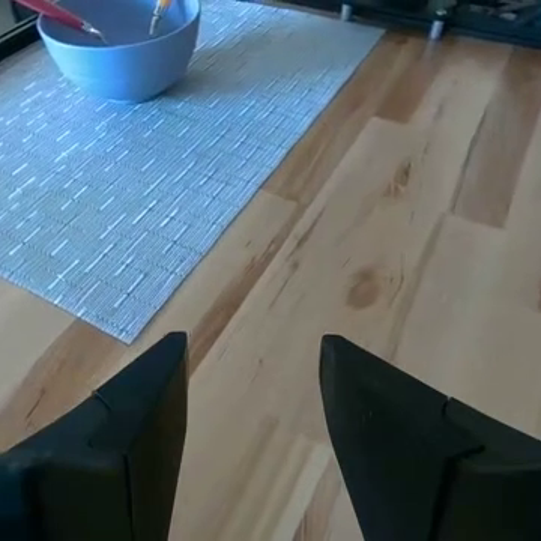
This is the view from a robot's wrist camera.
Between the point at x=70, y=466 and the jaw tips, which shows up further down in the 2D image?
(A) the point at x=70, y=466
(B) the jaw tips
A
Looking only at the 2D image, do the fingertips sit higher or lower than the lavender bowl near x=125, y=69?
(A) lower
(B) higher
A
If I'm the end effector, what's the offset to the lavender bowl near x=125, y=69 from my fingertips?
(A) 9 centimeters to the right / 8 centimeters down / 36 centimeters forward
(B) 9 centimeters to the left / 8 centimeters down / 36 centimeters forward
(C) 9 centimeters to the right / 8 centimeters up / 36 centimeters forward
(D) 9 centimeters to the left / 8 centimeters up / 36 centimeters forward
D
